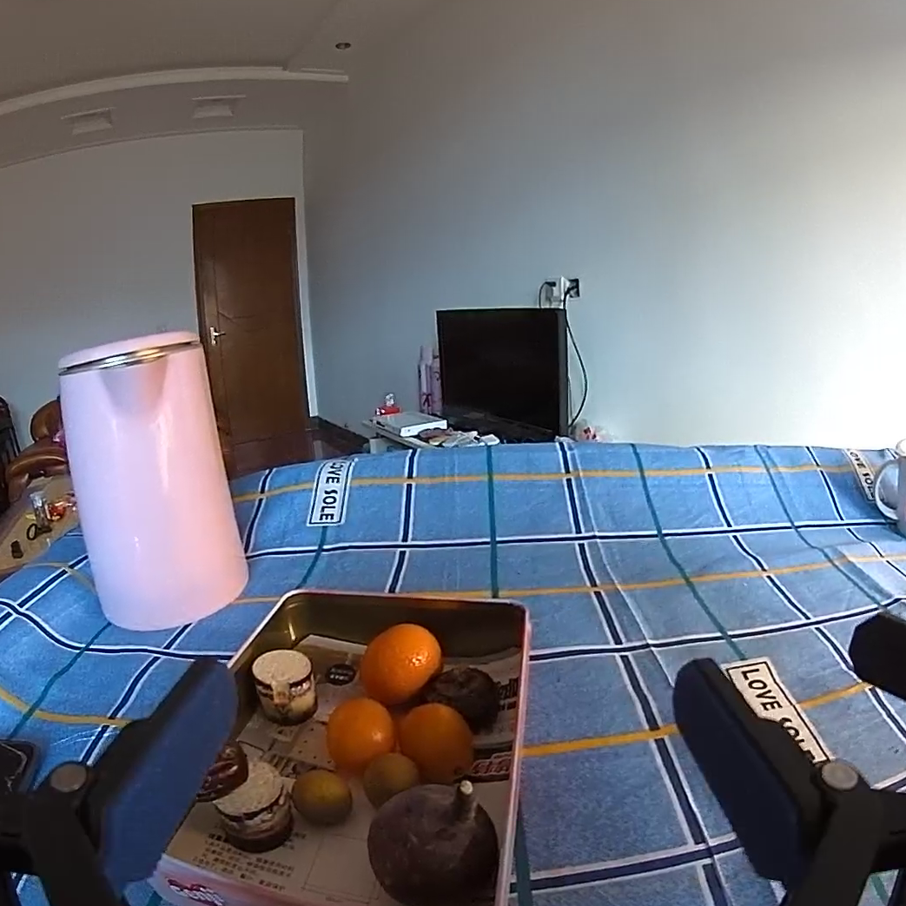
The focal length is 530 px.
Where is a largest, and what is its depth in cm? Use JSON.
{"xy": [401, 662], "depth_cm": 26.4}
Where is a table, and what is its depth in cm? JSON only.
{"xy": [641, 525], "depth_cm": 47.3}
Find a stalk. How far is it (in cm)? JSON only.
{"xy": [465, 801], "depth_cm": 15.8}
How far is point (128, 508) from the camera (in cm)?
33.0
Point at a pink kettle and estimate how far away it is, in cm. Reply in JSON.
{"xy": [149, 483], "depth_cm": 33.2}
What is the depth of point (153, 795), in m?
0.066
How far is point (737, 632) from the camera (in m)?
0.323
